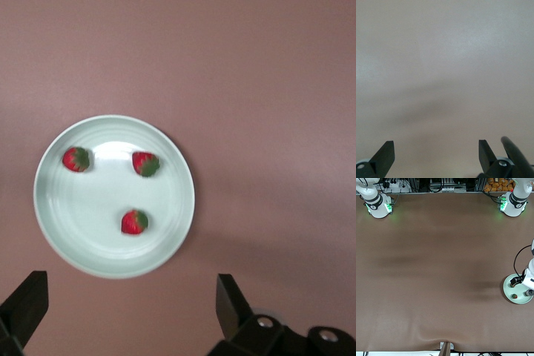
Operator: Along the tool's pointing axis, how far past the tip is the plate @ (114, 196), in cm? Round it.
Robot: 21 cm
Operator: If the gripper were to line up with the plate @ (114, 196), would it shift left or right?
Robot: Left
